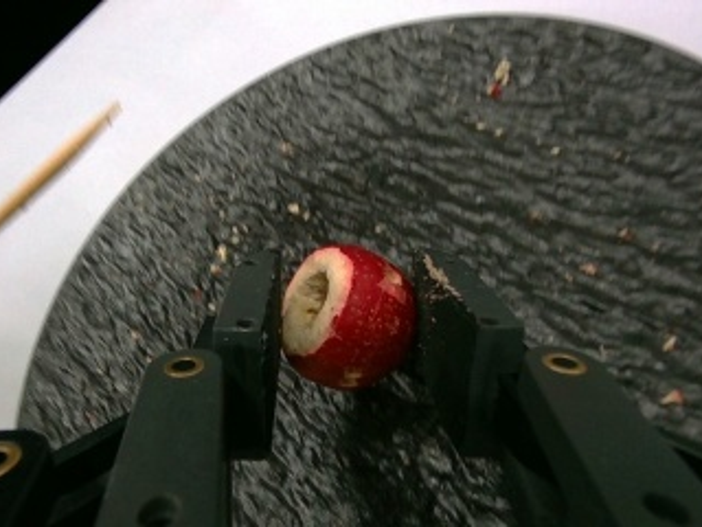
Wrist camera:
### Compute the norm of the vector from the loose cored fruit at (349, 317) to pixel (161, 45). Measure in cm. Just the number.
31.0

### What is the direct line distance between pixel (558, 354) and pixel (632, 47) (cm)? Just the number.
10.1

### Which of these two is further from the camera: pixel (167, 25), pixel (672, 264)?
pixel (167, 25)

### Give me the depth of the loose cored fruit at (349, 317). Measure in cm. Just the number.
8.9

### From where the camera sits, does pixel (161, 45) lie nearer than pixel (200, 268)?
No.

